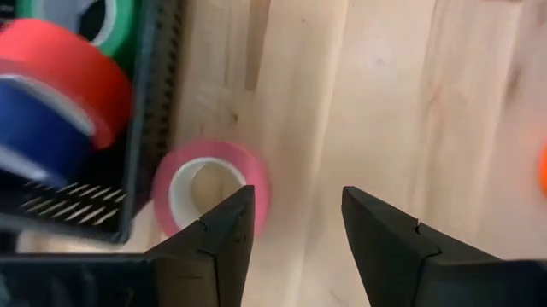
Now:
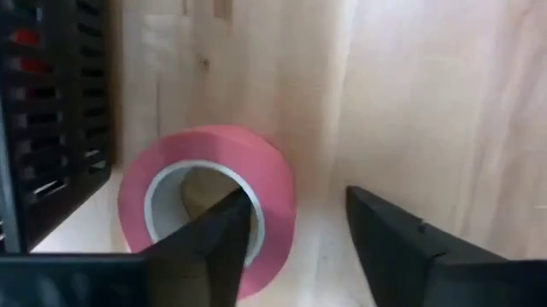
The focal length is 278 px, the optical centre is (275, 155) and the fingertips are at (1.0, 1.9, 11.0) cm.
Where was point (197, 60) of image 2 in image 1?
[230, 114]
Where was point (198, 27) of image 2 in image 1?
[233, 95]
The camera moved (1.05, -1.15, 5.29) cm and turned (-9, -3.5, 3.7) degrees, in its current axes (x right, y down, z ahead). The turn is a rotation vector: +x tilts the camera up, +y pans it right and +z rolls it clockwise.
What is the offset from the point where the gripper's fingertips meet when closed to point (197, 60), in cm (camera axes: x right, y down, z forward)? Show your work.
Match in image 1: (230, 114)
Lens distortion: small
Without the rotation = (230, 114) rotated by (9, 3.5, -3.7) degrees = (242, 71)
Shift in x = 242 - 197 = 45 px
Pixels from centre = 242 - 275 = -33 px
Depth = (focal length × move right - pixels from centre × move ahead) / shift = (278 × 1.05 - (-33) × 5.29) / 45 = (291.9 - (-174.57)) / 45 = 466.47 / 45 = 10.4 cm
Right of the camera = (x - centre x) × depth / focal length = (197 - 275) × 10.4 / 278 = -2.9 cm
Down from the camera = (y - centre y) × depth / focal length = (60 - 155) × 10.4 / 278 = -3.6 cm
Offset = (right, down, depth) - fingertips = (-2.9, -3.6, 10.4) - (1.0, 1.9, 11.0) = (-3.9, -5.5, -0.6) cm
Would closing now pinch that exact spot? no
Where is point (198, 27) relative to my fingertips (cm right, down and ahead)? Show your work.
Match in image 1: (233, 95)
Lens distortion: small
Without the rotation = (233, 95) rotated by (9, 3.5, -3.7) degrees = (243, 50)
Shift in x = 243 - 198 = 45 px
Pixels from centre = 243 - 275 = -32 px
Depth = (focal length × move right - pixels from centre × move ahead) / shift = (278 × 1.05 - (-32) × 5.29) / 45 = (291.9 - (-169.28)) / 45 = 461.18 / 45 = 10.2 cm
Right of the camera = (x - centre x) × depth / focal length = (198 - 275) × 10.2 / 278 = -2.8 cm
Down from the camera = (y - centre y) × depth / focal length = (27 - 155) × 10.2 / 278 = -4.7 cm
Offset = (right, down, depth) - fingertips = (-2.8, -4.7, 10.2) - (1.0, 1.9, 11.0) = (-3.8, -6.6, -0.8) cm
Would closing now pinch that exact spot? no
